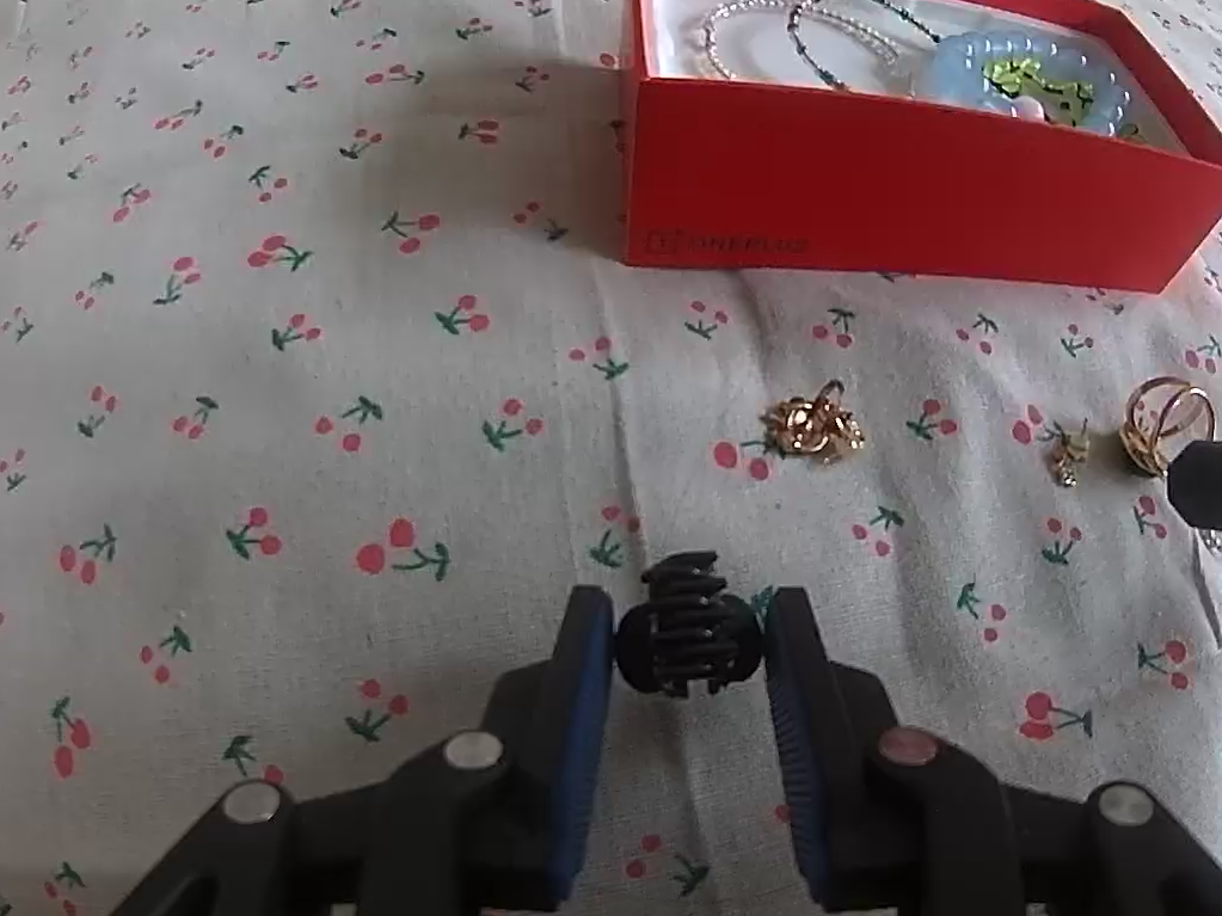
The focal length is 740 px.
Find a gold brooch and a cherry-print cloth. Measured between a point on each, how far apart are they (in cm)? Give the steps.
Gold brooch: pixel (805, 428), depth ≈ 16.6 cm
Cherry-print cloth: pixel (221, 380), depth ≈ 14.4 cm
Gap in the image plane ≈ 13.4 cm
Depth gap = 16.6 - 14.4 = 2.2 cm
Straight-line distance = √(gap in the image plane² + depth gap²) = √(13.4² + 2.2²) = 13.6 cm
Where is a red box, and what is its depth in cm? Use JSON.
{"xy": [738, 174], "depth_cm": 15.8}
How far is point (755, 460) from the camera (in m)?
0.16
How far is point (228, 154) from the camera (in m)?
0.18
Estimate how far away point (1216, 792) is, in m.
0.12
